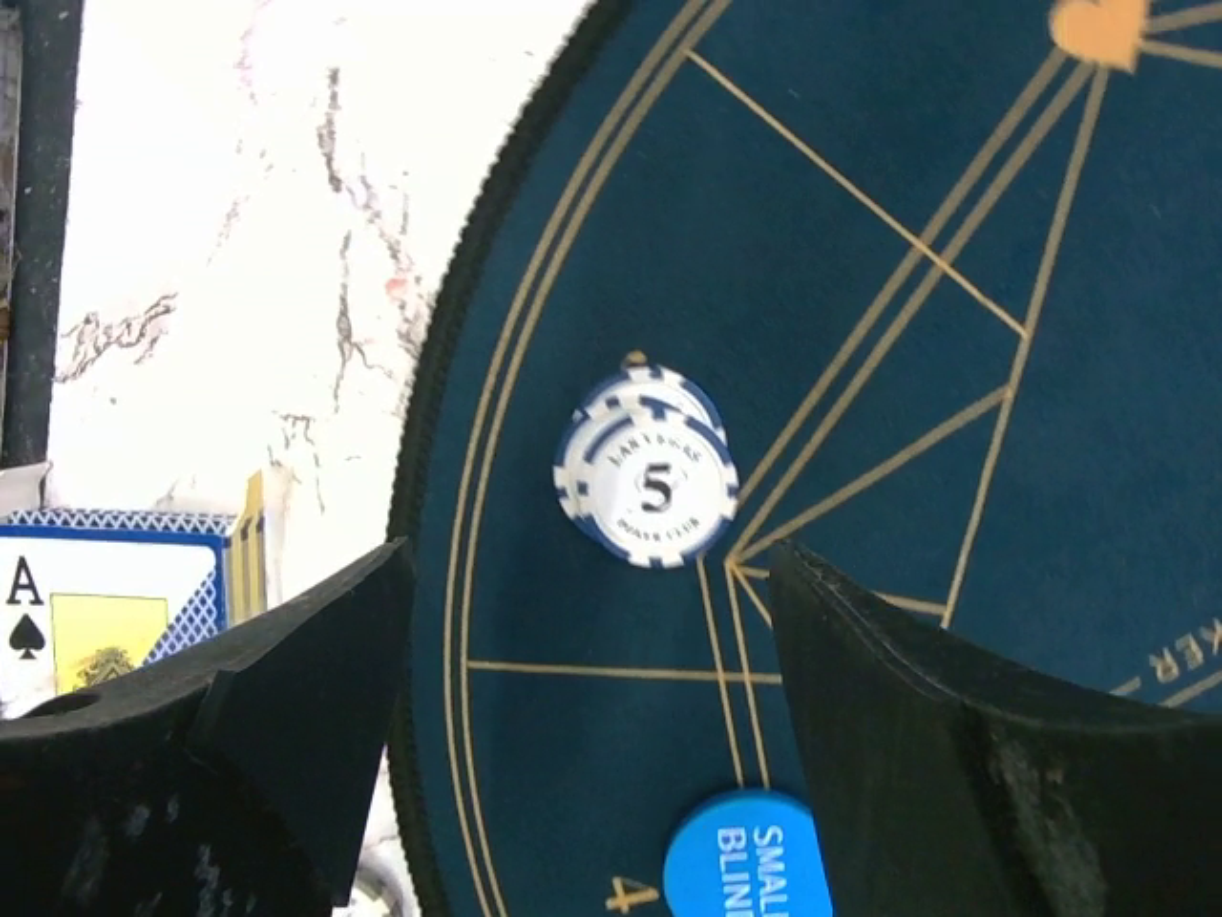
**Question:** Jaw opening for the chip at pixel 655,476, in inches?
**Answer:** 1.7

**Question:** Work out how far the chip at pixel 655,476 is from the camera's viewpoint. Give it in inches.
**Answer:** 7.5

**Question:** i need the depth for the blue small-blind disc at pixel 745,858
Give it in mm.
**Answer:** 208

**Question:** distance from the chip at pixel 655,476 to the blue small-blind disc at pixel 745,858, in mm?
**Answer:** 112

